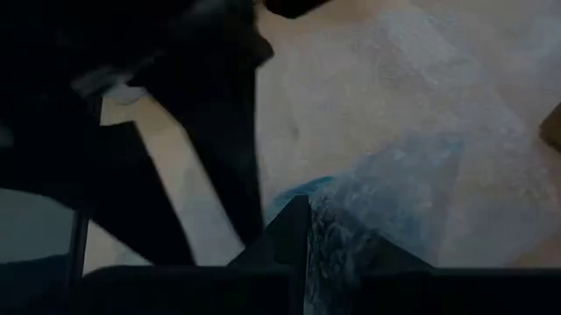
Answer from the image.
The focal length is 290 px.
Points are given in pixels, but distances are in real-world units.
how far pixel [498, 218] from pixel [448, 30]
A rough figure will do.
22cm.
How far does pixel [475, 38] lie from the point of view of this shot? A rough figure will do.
30cm.
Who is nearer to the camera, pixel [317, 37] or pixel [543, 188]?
Pixel [543, 188].
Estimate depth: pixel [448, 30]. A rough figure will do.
32cm.
